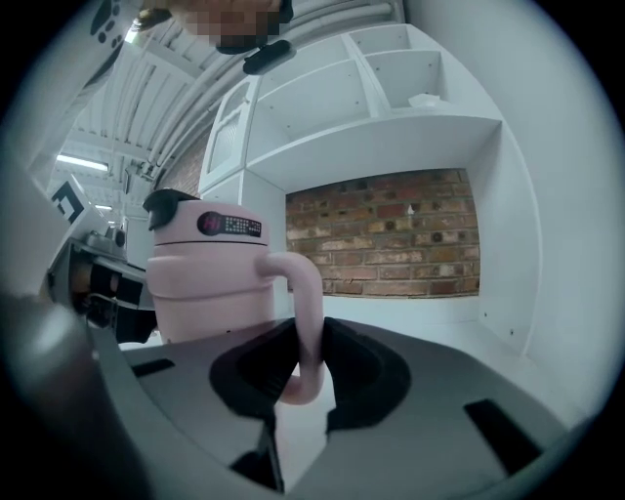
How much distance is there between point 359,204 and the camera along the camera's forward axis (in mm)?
538

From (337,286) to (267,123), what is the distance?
27.83 inches

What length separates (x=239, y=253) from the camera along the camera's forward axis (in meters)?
0.095

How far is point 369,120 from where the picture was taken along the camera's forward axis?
0.763ft

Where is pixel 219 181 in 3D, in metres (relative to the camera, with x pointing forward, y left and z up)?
(0.428, 0.319, 0.228)

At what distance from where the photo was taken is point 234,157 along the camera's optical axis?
386mm

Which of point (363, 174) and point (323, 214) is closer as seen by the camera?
point (363, 174)

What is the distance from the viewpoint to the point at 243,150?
0.380 m

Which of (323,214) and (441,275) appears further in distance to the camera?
(323,214)

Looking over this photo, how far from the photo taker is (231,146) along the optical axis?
418 millimetres

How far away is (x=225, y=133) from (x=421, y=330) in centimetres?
102.0

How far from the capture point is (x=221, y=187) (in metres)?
0.442

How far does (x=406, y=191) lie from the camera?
1.524ft

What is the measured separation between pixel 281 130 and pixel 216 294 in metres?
0.726

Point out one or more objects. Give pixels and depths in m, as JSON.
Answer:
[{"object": "pink cup", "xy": [211, 284], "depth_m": 0.083}]

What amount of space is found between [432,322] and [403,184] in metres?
0.485

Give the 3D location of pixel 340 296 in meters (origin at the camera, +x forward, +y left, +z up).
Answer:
(0.561, -0.109, -0.193)

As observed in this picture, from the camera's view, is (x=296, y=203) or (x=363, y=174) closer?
(x=363, y=174)
